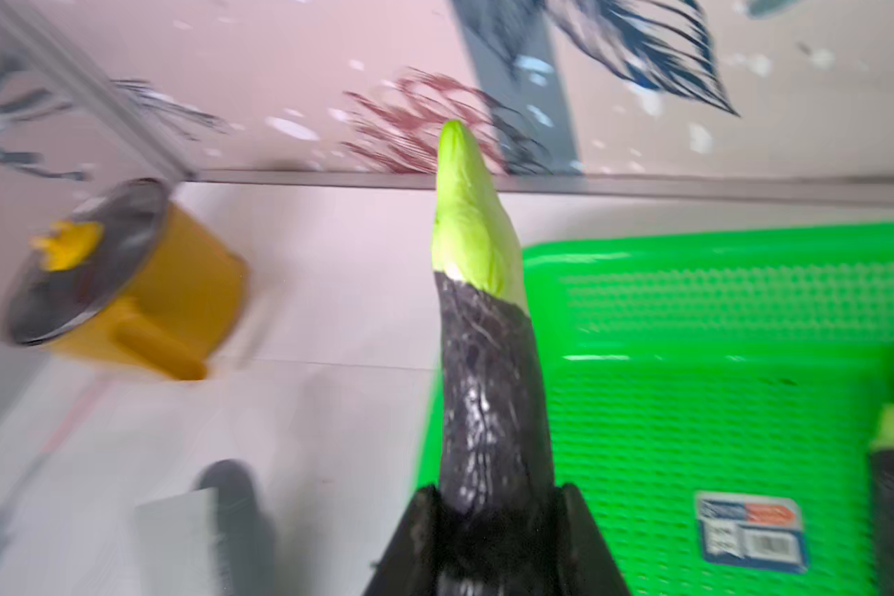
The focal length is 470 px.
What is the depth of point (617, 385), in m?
0.34
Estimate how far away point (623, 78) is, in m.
0.41
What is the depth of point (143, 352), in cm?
39.8
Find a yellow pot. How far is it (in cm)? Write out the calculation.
Pixel: (131, 284)
Edges: (111, 361), (152, 181)
Size in the image = √((152 - 111)² + (361 - 181)²) = 185 px
Actual size ≈ 16.3 cm
Depth = focal length · actual size / size in the image = 470 · 16.3 / 185 = 41.4 cm
